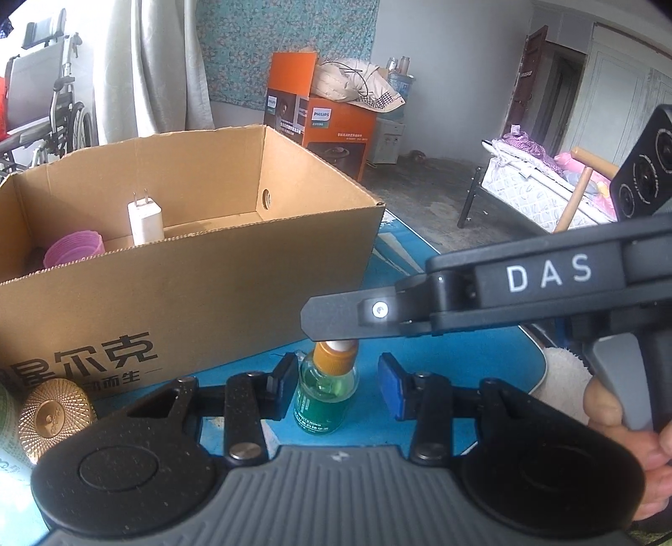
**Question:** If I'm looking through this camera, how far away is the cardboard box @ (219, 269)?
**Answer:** 0.16 m

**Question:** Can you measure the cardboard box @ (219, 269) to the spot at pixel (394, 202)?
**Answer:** 1.67 m

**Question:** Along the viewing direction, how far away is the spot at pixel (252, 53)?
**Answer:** 1.48 m

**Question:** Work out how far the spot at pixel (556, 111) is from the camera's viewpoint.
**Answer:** 3.52 m

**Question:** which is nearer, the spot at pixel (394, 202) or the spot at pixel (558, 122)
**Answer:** the spot at pixel (394, 202)

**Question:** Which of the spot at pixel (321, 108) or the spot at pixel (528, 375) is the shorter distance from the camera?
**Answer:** the spot at pixel (528, 375)

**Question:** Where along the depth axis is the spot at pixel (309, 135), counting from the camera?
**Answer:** 1.31 m

